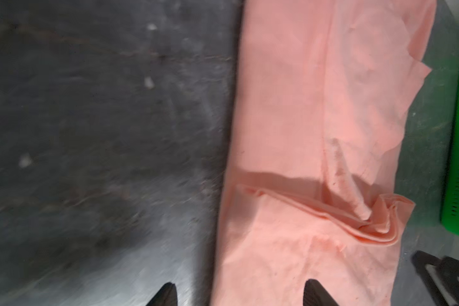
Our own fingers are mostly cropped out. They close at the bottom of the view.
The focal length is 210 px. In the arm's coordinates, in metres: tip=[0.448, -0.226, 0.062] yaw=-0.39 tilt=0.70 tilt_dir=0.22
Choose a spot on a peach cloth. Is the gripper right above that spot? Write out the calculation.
Peach cloth: pixel (312, 218)
Where the gripper would land: (198, 259)
Gap right in the picture ≈ 0.069 m
Gap up in the picture ≈ 0.020 m
Picture right, in the arm's axes = (cos(yaw), sin(yaw)) = (cos(-0.39), sin(-0.39)) = (0.925, -0.380)
Picture up, in the arm's axes = (-sin(yaw), cos(yaw)) = (0.380, 0.925)
Move = gap right × picture right + gap up × picture up = 0.069 × (0.925, -0.380) + 0.020 × (0.380, 0.925) = (0.071, -0.008) m
Goal = tip + move = (0.448, -0.226) + (0.071, -0.008) = (0.519, -0.234) m
Distance to move = √(0.071² + (-0.008)²) = 0.071 m
Lined up (within 0.02 m)? 0.071 ≥ 0.02, so no
